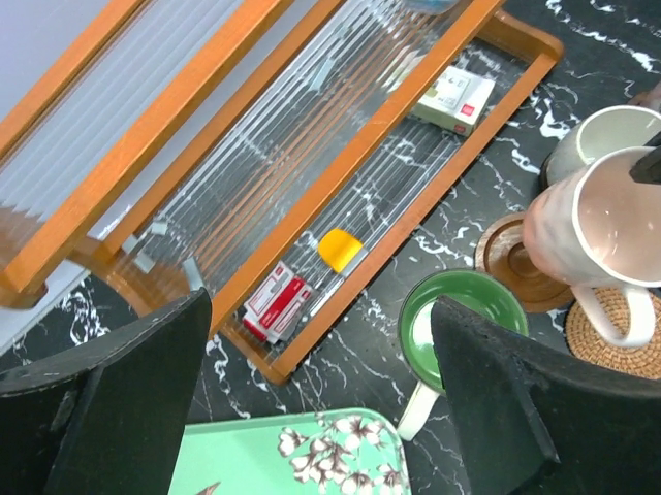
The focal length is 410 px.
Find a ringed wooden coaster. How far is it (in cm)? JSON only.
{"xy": [501, 255], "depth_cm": 43.2}
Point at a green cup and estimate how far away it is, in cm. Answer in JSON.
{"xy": [478, 291], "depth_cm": 34.8}
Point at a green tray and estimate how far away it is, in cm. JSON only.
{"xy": [347, 451], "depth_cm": 42.4}
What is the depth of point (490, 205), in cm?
45.5
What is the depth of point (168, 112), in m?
0.22
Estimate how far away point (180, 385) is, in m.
0.12
